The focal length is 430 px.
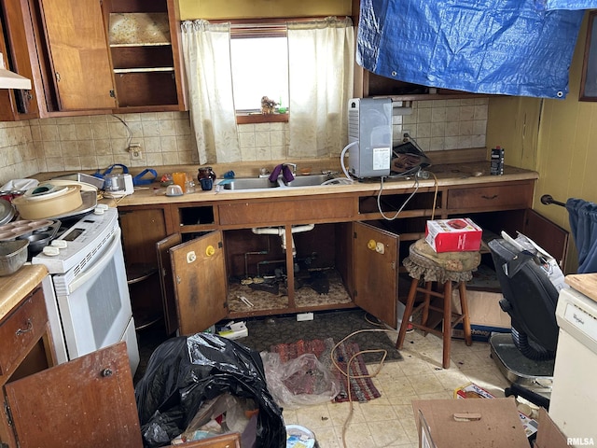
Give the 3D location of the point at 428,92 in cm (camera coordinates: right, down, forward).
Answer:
(83, -84, 277)

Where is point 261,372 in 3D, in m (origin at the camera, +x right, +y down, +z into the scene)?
(-0.16, 0.64, 1.86)

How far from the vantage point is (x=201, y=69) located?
9.09 feet

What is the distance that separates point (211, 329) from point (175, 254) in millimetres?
607

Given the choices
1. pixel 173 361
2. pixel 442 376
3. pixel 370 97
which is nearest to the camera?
pixel 173 361

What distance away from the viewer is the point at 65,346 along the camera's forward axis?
61.9 inches

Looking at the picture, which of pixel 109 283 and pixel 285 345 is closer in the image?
pixel 109 283

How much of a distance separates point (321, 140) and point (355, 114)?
18.4 inches

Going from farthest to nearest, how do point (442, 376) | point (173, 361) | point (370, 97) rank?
point (370, 97) > point (442, 376) > point (173, 361)

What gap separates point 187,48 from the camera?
273 cm

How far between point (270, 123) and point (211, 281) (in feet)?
3.88

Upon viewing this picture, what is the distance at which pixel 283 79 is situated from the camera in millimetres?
2963

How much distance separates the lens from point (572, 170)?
7.72 feet

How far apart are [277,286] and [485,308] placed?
1.34 m

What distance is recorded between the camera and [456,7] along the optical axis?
182 centimetres

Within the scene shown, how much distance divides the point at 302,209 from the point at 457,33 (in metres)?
1.21

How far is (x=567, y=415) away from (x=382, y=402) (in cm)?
79

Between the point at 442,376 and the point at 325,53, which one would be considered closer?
the point at 442,376

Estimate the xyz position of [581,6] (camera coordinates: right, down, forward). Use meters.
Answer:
(1.06, -0.82, 1.62)

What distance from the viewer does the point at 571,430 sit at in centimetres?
140

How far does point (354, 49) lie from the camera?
9.25 feet

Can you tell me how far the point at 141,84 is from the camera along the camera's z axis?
284cm
